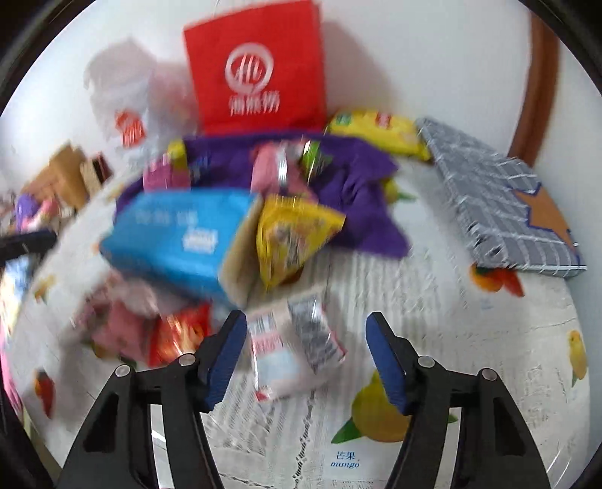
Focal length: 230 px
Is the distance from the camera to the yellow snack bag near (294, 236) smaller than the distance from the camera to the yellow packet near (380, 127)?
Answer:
Yes.
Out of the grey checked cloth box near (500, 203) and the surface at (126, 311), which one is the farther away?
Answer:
The grey checked cloth box near (500, 203).
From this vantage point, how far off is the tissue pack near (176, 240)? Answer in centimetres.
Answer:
15 cm.
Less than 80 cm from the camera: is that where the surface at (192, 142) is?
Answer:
Yes.
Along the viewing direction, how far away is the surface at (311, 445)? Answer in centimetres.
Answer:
11 cm.
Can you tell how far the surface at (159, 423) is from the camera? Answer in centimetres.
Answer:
11 cm.
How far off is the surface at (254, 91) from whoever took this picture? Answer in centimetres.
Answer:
30 cm.
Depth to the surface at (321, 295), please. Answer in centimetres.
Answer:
18 cm.
